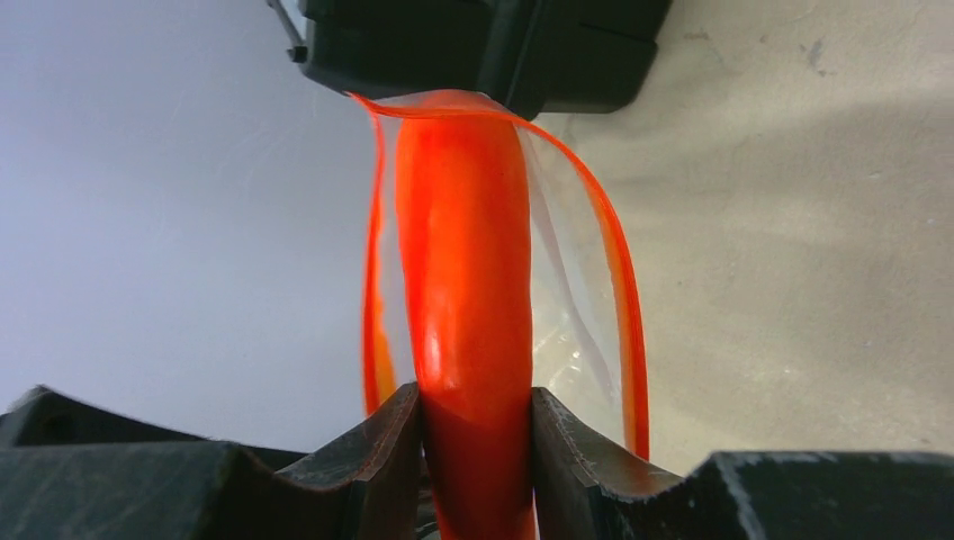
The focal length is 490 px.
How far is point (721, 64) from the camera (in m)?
0.268
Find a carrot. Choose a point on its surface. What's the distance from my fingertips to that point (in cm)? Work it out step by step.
Where the fingertips would meet: pixel (477, 396), depth ≈ 14.6 cm
Carrot: pixel (461, 197), depth ≈ 12.4 cm
Forward = object depth − fingertip depth = 12.4 − 14.6 = -2.2 cm
Right of the fingertips ≈ -0.4 cm
Down from the fingertips ≈ -5.6 cm
Total distance = √(forward² + right² + down²) = √((-2.2)² + (-0.4)² + (-5.6)²) = 6.0 cm
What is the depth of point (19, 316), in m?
0.491
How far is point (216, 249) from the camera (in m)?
0.566
